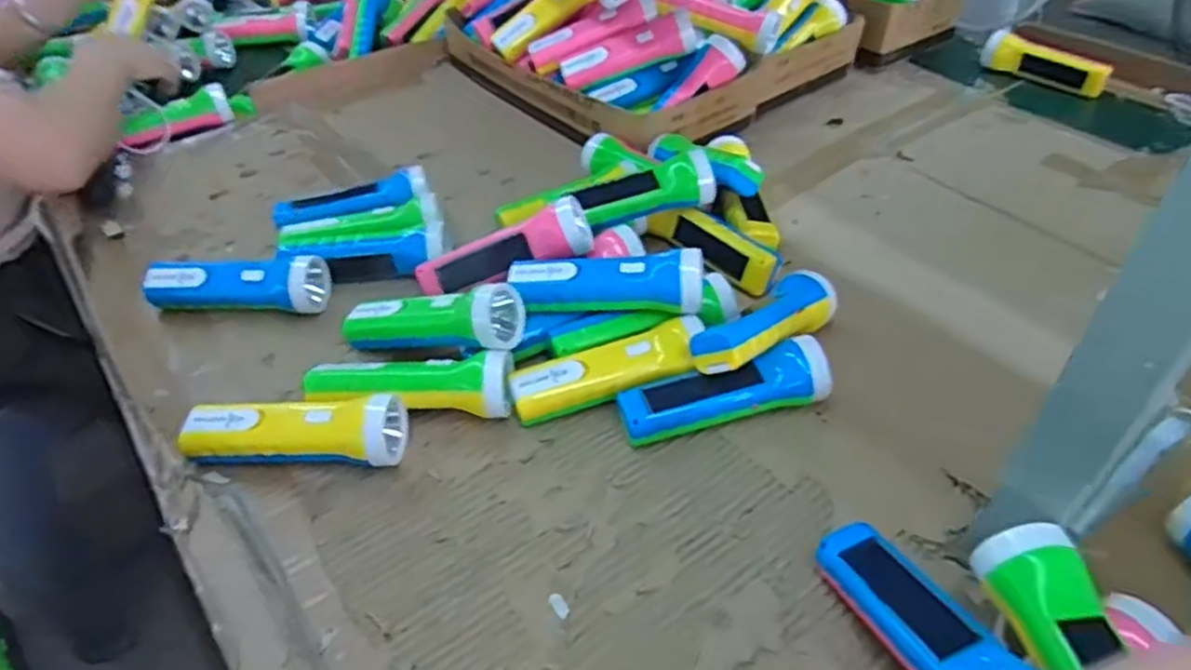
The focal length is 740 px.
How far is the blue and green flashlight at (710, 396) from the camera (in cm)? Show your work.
Endpoints: (622, 423), (828, 361)
True size ≈ 17.0 cm
Size in pixels = √((828 - 622)² + (423 - 361)²) = 215 px
Distance from the camera = focal length · true size / size in pixels = 740 · 17.0 / 215 = 58.5 cm
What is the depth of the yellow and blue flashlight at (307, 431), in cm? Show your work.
Endpoints: (179, 431), (409, 431)
True size ≈ 17.7 cm
Size in pixels = 409 - 179 = 230 px
Distance from the camera = focal length · true size / size in pixels = 740 · 17.7 / 230 = 56.9 cm
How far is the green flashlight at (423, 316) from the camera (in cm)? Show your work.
Endpoints: (344, 317), (526, 316)
True size ≈ 15.5 cm
Size in pixels = √((526 - 344)² + (317 - 316)²) = 182 px
Distance from the camera = focal length · true size / size in pixels = 740 · 15.5 / 182 = 63.0 cm
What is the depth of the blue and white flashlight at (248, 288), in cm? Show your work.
Endpoints: (141, 284), (331, 284)
True size ≈ 17.9 cm
Size in pixels = 331 - 141 = 190 px
Distance from the camera = focal length · true size / size in pixels = 740 · 17.9 / 190 = 69.7 cm
